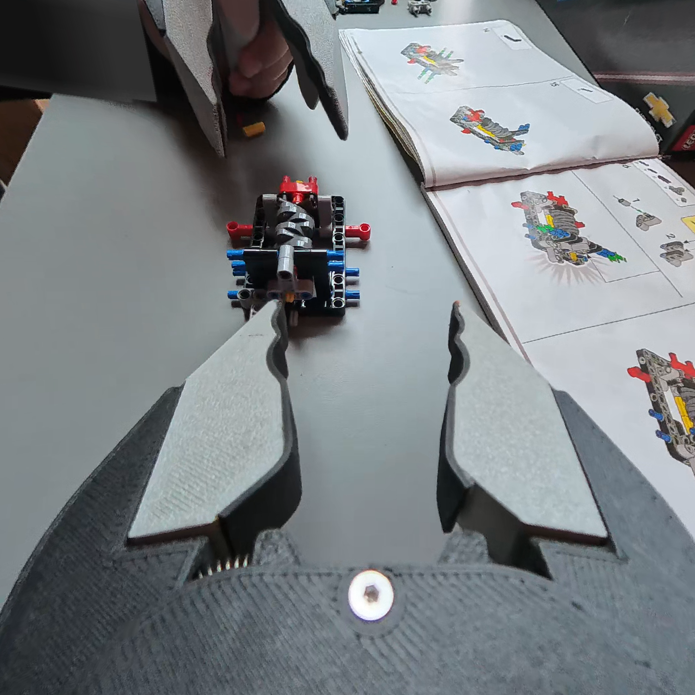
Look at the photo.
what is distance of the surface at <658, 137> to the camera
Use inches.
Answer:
10.8
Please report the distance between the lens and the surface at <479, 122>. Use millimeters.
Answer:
291
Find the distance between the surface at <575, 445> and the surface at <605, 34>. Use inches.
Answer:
17.5
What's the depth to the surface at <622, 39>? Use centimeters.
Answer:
30.7
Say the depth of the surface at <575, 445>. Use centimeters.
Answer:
7.5
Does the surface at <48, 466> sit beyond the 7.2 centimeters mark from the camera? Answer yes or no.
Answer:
Yes
